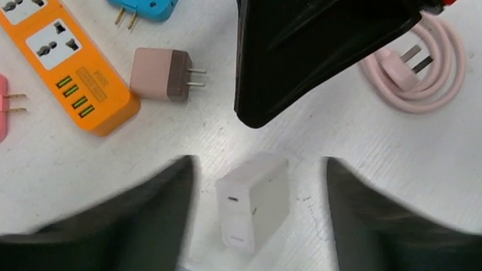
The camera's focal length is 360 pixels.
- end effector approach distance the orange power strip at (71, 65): 140 millimetres
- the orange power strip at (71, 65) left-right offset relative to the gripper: Left: 159 millimetres
